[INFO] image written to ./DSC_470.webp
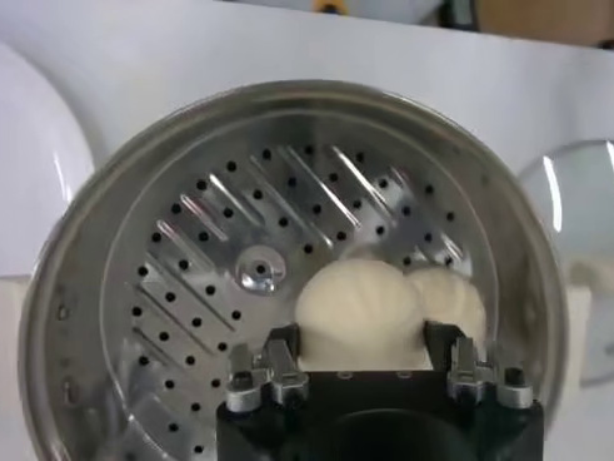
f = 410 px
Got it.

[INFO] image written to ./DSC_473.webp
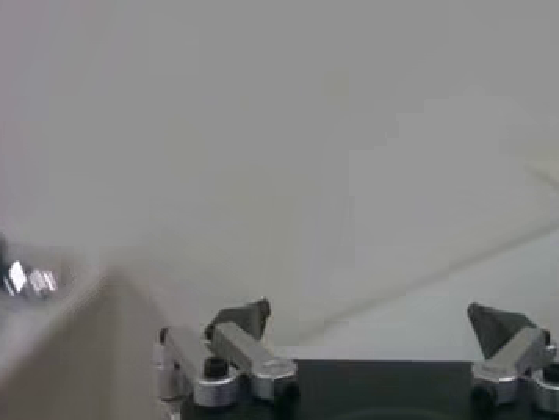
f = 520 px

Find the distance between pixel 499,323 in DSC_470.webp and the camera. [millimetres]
Roughly 287 millimeters.
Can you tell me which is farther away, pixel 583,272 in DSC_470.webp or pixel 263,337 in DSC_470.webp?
Farther: pixel 583,272 in DSC_470.webp
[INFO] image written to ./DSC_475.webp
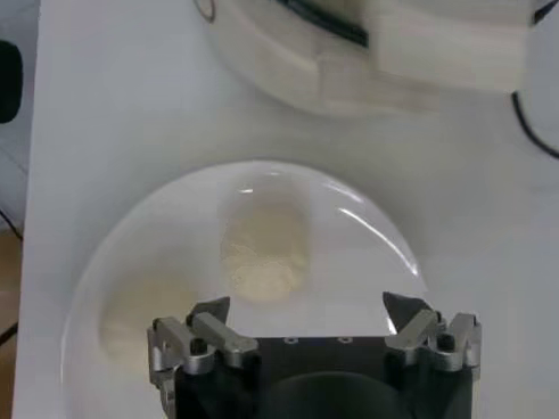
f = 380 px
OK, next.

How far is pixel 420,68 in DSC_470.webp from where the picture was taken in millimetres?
Its depth is about 414 millimeters.
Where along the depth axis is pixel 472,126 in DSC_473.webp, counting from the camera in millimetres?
Roughly 577 millimeters from the viewpoint.
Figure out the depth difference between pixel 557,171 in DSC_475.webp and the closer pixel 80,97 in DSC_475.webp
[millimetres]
Roughly 75 millimeters farther from the camera.
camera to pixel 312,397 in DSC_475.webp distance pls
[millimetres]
About 126 millimeters from the camera.
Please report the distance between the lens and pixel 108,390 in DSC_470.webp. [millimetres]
Roughly 288 millimeters.
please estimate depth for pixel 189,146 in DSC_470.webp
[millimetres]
It's roughly 268 millimeters from the lens.
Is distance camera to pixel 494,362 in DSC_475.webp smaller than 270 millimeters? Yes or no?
No.
